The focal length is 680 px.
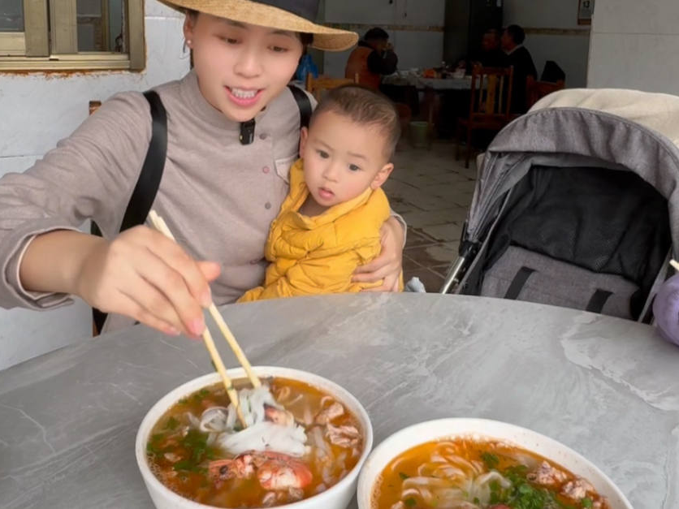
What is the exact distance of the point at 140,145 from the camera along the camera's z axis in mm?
1542

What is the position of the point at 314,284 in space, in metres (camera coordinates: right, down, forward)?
(-0.07, 0.08, 1.81)

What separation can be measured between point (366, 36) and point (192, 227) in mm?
8246

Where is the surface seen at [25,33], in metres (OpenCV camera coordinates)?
(-1.03, -0.73, 2.21)

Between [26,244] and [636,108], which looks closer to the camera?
[26,244]

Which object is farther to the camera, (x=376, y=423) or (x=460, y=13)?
(x=460, y=13)

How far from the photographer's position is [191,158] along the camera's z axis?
1.63 metres

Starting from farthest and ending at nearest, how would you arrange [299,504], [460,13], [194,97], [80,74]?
[460,13] → [80,74] → [194,97] → [299,504]

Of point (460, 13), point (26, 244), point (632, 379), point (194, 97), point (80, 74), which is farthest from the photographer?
point (460, 13)

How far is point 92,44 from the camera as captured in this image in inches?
94.3

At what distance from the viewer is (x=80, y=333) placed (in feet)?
8.34

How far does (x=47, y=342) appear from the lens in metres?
2.48

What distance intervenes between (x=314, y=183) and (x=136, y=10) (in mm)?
1051

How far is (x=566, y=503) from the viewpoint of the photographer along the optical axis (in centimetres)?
76

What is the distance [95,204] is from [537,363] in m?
0.96

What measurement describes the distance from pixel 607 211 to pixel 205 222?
121 cm

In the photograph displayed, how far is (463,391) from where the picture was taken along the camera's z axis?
1144 mm

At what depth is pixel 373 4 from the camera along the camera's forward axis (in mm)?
11379

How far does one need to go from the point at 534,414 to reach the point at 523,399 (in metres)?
0.04

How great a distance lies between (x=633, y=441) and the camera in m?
1.03

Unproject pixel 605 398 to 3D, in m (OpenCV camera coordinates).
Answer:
(0.45, 0.24, 1.15)

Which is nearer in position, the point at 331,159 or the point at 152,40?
the point at 331,159

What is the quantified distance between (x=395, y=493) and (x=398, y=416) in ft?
0.99
